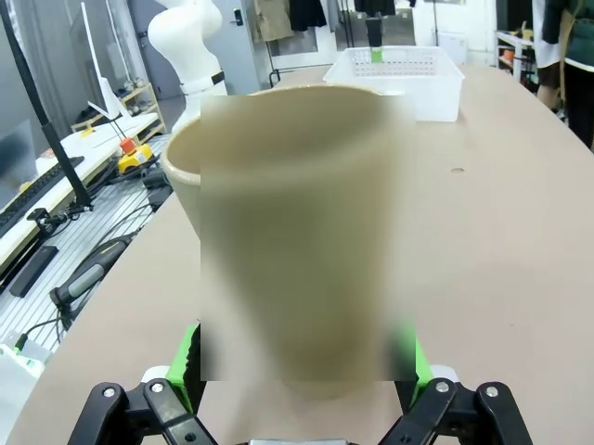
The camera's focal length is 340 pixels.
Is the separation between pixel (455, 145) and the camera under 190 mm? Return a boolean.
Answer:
false
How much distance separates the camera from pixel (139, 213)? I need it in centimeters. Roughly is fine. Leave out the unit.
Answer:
68
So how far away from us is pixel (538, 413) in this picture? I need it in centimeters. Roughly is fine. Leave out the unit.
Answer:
15
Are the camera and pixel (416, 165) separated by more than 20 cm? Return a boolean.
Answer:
true
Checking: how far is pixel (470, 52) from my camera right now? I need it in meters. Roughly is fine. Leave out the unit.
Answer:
3.04
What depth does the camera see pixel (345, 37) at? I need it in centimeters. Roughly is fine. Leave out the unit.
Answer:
329
